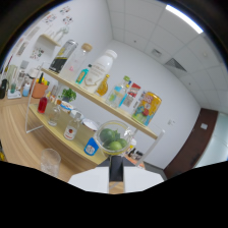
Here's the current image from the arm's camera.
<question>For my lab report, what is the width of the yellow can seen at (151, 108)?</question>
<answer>About 0.048 meters</answer>
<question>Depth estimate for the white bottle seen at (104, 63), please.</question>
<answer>About 0.218 meters</answer>
